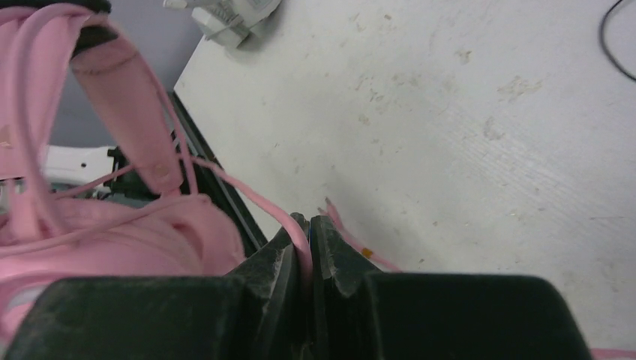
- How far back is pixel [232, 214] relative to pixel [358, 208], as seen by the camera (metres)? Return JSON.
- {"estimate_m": 0.140}
